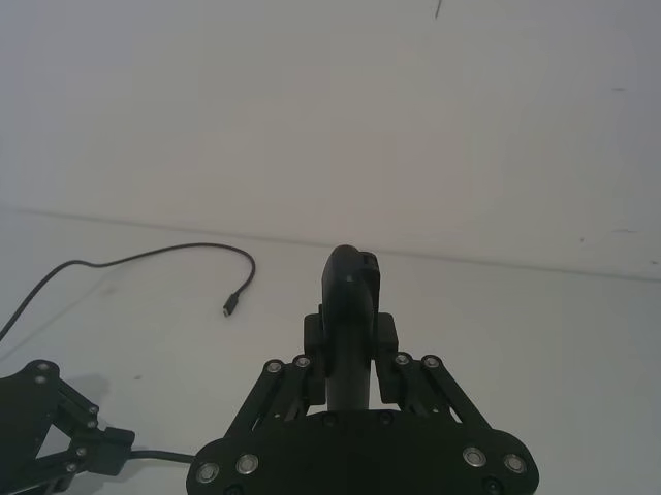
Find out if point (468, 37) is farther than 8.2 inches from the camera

Yes

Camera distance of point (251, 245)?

18.8 inches

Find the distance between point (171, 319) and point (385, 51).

13.0 inches

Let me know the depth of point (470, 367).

13.2 inches

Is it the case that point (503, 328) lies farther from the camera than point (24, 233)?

No

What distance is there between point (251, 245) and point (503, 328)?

11.2 inches

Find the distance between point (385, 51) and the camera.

15.9 inches

